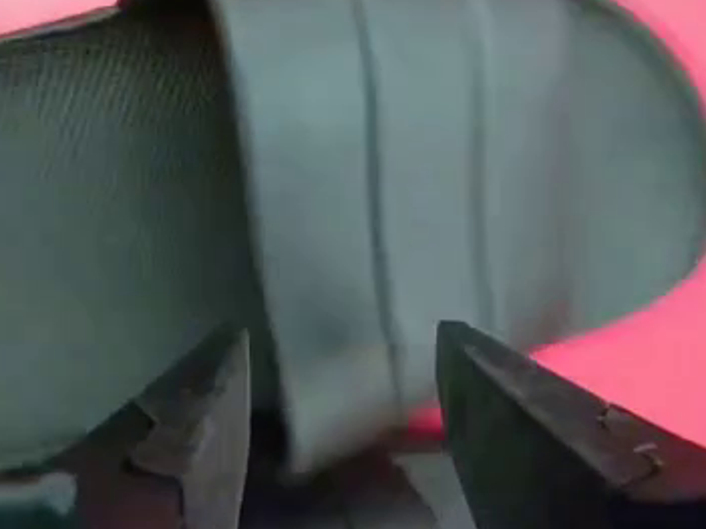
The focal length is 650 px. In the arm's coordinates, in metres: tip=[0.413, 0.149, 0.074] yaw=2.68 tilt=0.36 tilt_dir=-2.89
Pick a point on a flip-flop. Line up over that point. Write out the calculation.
Flip-flop: at (363, 141)
Where the gripper would land: (335, 335)
Gap right in the image ≈ 0.004 m
Gap up in the image ≈ 0.033 m
Image right, in the arm's axes = (cos(yaw), sin(yaw)) = (cos(2.68), sin(2.68)) = (-0.895, 0.445)
Image up, in the arm's axes = (-sin(yaw), cos(yaw)) = (-0.445, -0.895)
Move = gap right · image right + gap up · image up = 0.004 · (-0.895, 0.445) + 0.033 · (-0.445, -0.895) = (-0.018, -0.028) m
Goal = tip + move = (0.413, 0.149) + (-0.018, -0.028) = (0.395, 0.121) m
Length of the move = √((-0.018)² + (-0.028)²) = 0.033 m
Lined up to begin with (within 0.02 m)? 0.033 ≥ 0.02, so no
